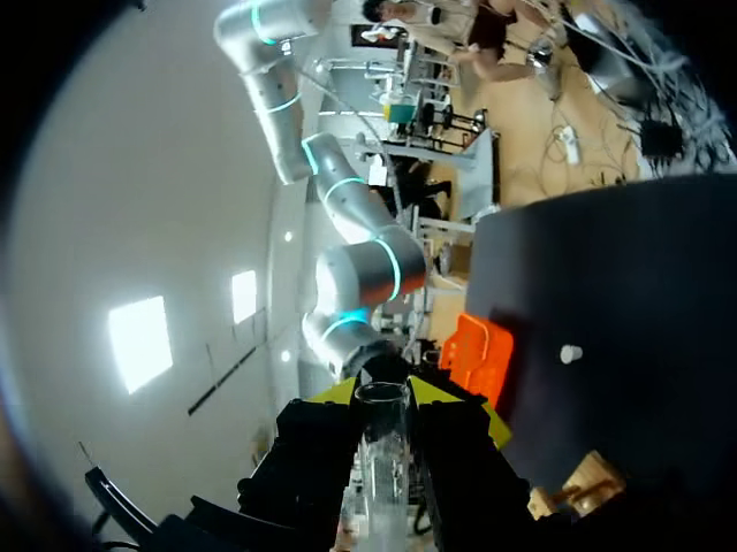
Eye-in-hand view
The surface at (515, 351) and the surface at (250, 204) sit about 332cm from each other.
The surface at (261, 266) is at a depth of 343cm.
Checking the surface at (266, 170) against the surface at (346, 131), the one with less depth is the surface at (266, 170).
The real-world distance between the surface at (455, 280) and the surface at (346, 131) is approximately 442cm.
In this image, the depth of the surface at (250, 204) is roughly 277cm.
The surface at (455, 280) appears at a camera distance of 243cm.
In this image, the depth of the surface at (413, 136) is roughly 211cm.
